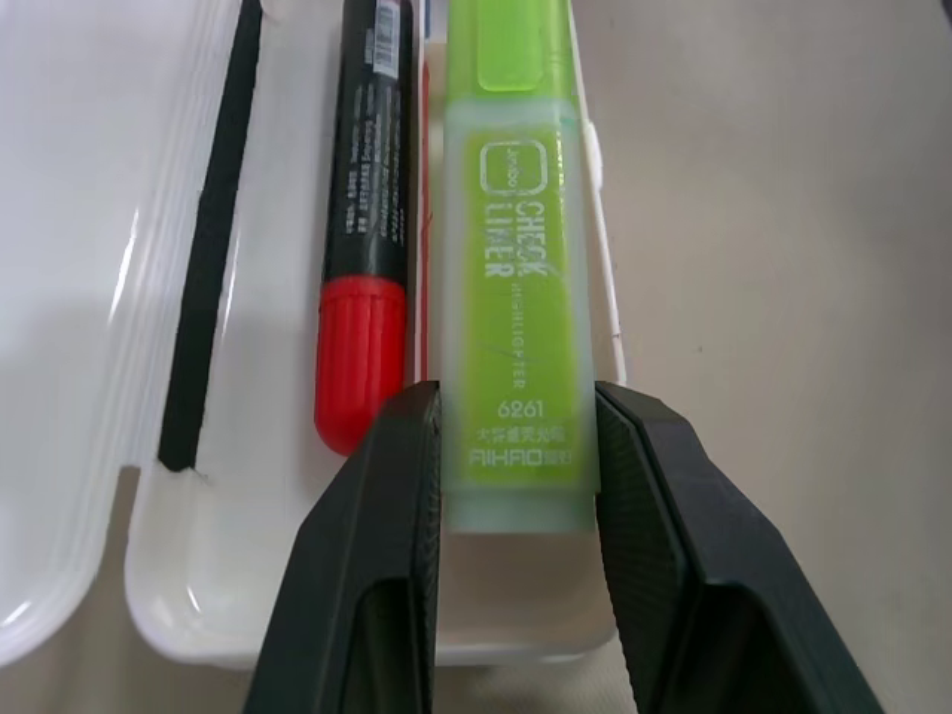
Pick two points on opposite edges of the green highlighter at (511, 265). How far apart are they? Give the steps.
Physical size ≈ 2.5 cm
Endpoints: (443, 267), (586, 264)
Size in pixels = √((586 − 443)² + (267 − 264)²) = 143 px
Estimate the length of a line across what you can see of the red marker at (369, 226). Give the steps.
Physical size ≈ 1.6 cm
Endpoints: (327, 225), (406, 228)
Size in pixels = √((406 − 327)² + (228 − 225)²) = 79 px
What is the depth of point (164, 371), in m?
0.11
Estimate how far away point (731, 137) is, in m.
0.14
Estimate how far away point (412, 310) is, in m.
0.11
